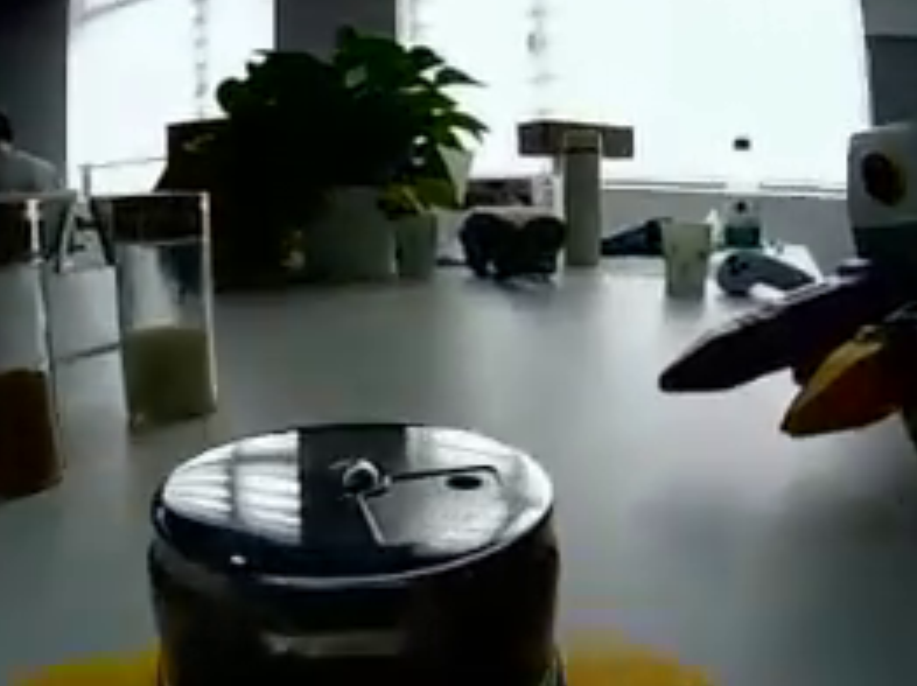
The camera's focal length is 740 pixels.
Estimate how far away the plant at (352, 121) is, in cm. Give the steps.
Real size ≈ 35.6 cm
Endpoints: (218, 137), (465, 109)
Apparent size = √((465 - 218)² + (137 - 109)²) = 249 px
Depth = focal length × real size / apparent size = 740 × 35.6 / 249 = 105.8 cm
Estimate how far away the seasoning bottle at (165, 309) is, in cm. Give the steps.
Real size ≈ 5.0 cm
Endpoints: (122, 313), (213, 305)
Apparent size = √((213 - 122)² + (313 - 305)²) = 91 px
Depth = focal length × real size / apparent size = 740 × 5.0 / 91 = 40.7 cm
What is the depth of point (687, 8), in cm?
215.2
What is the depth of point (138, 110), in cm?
371.2
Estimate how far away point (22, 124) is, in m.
4.30
